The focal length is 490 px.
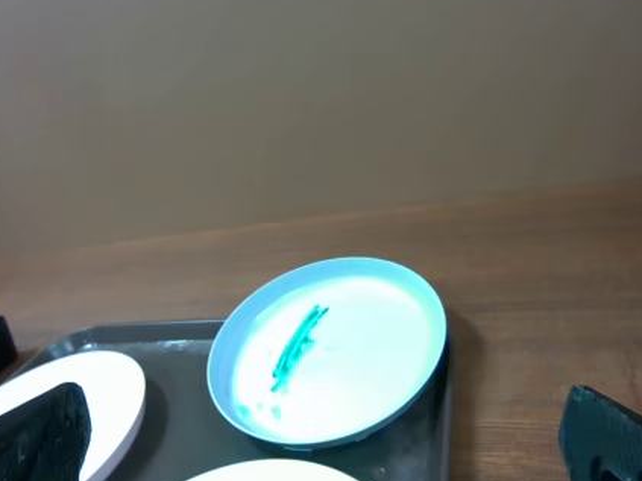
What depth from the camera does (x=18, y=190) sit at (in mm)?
772

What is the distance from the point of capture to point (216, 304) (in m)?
0.525

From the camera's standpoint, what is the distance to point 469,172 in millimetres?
588

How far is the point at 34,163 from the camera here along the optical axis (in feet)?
2.426

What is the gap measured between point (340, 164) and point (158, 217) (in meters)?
0.295

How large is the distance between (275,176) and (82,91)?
286 mm

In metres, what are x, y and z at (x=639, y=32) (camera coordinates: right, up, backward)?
(0.317, 0.207, -0.477)

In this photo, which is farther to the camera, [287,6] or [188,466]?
[287,6]

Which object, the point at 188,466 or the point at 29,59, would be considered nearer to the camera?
the point at 188,466

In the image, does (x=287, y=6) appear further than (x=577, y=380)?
Yes

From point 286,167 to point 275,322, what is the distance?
0.273m

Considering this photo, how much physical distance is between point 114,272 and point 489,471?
549 mm

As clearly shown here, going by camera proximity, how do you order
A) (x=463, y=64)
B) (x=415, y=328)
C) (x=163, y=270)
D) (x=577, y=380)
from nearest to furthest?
(x=577, y=380)
(x=415, y=328)
(x=463, y=64)
(x=163, y=270)

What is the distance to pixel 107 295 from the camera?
24.12 inches

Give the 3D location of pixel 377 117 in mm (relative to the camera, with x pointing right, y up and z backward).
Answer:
(67, 146, -582)

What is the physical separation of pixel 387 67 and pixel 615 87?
0.240 m

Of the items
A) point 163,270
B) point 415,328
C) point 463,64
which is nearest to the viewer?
point 415,328

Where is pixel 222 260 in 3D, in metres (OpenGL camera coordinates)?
(-0.123, -0.024, -0.619)

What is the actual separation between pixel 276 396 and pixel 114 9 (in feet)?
1.664

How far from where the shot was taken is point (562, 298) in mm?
394

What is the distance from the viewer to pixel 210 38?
0.581 m

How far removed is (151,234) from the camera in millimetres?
754

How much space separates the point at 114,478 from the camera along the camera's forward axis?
0.340 m
